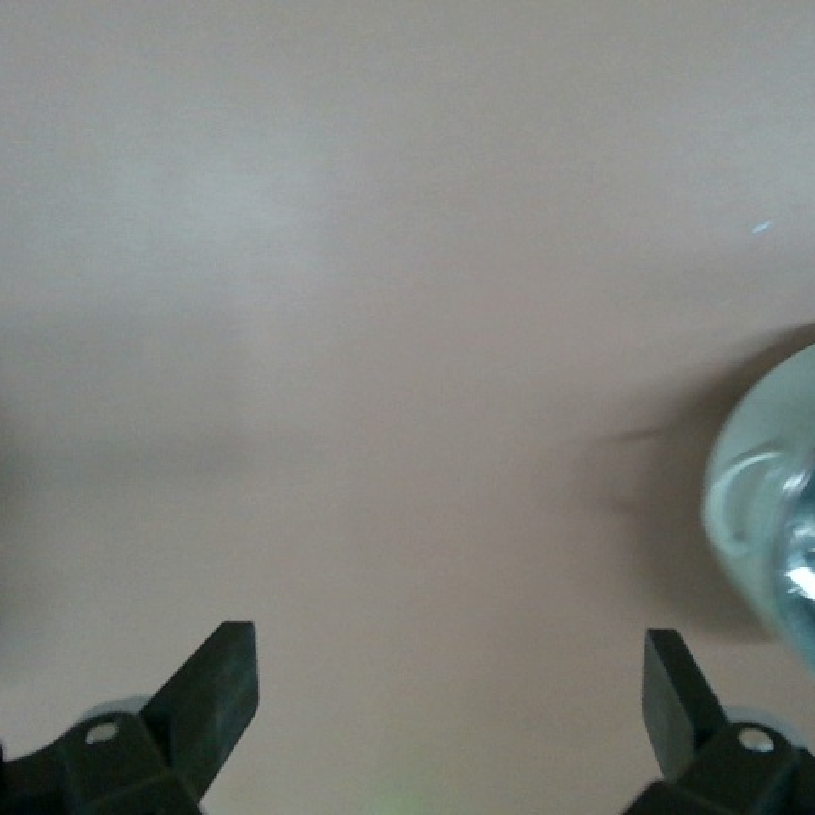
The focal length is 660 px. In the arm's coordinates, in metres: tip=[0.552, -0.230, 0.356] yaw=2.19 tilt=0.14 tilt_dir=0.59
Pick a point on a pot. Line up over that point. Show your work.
Pot: at (742, 511)
Where the gripper would land: (480, 388)
Error right in the image ≈ 0.172 m
Error up in the image ≈ -0.066 m
Image right, in the arm's axes = (cos(yaw), sin(yaw)) = (cos(2.19), sin(2.19)) = (-0.580, 0.814)
Image up, in the arm's axes = (-sin(yaw), cos(yaw)) = (-0.814, -0.580)
Move = error right × image right + error up × image up = 0.172 × (-0.580, 0.814) + (-0.066) × (-0.814, -0.580) = (-0.046, 0.178) m
Target = tip + move = (0.552, -0.230) + (-0.046, 0.178) = (0.506, -0.052) m
Length of the move = √((-0.046)² + 0.178²) = 0.184 m
Lined up to begin with (within 0.02 m)? 0.184 ≥ 0.02, so no
